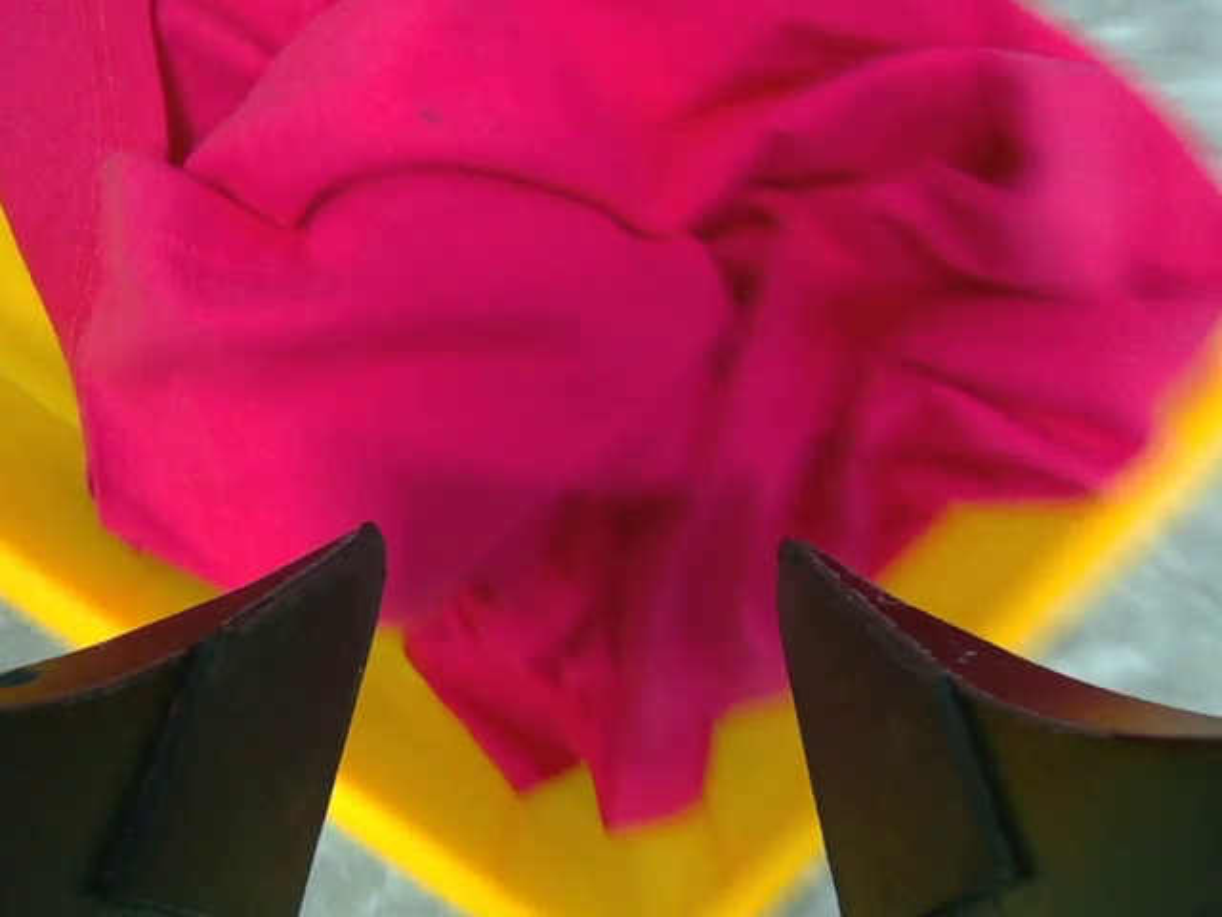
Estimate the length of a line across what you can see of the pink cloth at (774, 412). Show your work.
Actual span ≈ 25.8 cm
Edge pixels: (83, 412), (1156, 412)
Span in pixels = 1156 - 83 = 1073 px
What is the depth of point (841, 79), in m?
0.16
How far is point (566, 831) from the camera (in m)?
0.23
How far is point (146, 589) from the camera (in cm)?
18.9
